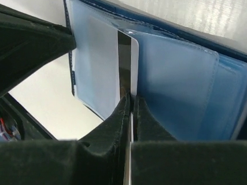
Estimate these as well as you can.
Prompt: aligned with the striped credit card at (x=128, y=61) within 1.9 inches?
Response: Yep.

Prompt: Is the striped credit card at (x=128, y=61) beyond where the jaws end up after a 1 inch advance along their pointing direction?
Response: Nope.

